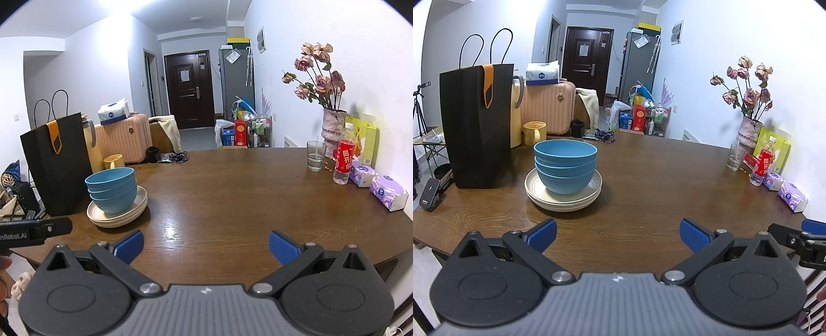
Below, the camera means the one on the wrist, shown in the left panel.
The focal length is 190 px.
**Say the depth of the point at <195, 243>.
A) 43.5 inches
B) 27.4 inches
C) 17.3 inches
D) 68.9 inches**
C

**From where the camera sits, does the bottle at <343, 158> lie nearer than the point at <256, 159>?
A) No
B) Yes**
B

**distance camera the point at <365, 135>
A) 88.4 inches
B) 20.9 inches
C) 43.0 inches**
B

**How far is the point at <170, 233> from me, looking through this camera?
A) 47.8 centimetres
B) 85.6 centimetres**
A

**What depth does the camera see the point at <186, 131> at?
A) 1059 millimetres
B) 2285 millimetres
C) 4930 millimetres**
C

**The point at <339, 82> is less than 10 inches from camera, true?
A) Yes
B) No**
B

